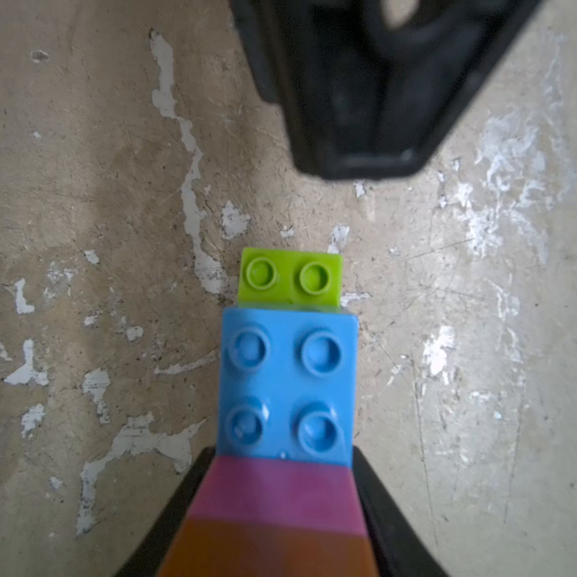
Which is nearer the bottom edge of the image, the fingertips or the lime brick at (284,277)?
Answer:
the fingertips
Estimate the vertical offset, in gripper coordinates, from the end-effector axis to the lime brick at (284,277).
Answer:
up by 4.5 centimeters
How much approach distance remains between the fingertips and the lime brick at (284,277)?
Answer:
2.5 centimeters
